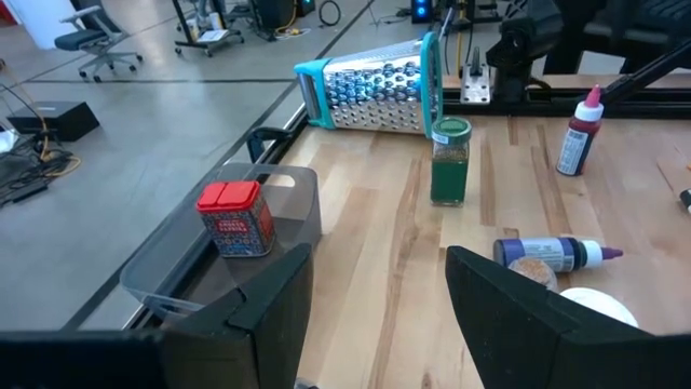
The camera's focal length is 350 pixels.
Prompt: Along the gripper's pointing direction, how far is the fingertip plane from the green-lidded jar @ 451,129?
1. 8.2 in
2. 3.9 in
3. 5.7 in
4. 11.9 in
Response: 4

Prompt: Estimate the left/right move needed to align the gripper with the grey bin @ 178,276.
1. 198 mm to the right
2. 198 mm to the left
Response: 2

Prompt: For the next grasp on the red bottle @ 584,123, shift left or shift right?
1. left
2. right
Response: 2

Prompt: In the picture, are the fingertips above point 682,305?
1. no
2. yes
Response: 2

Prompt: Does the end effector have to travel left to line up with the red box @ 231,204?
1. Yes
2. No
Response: 1

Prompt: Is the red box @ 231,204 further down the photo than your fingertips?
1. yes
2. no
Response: 2

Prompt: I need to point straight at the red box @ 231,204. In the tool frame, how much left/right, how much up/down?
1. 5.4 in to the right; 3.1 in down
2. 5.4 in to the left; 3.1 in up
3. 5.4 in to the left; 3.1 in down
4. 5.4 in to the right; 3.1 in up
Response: 3

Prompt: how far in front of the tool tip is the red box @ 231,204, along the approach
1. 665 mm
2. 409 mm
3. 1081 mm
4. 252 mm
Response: 4

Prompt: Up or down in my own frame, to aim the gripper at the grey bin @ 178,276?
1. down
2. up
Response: 1

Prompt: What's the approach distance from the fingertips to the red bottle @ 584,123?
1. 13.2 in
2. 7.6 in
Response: 1

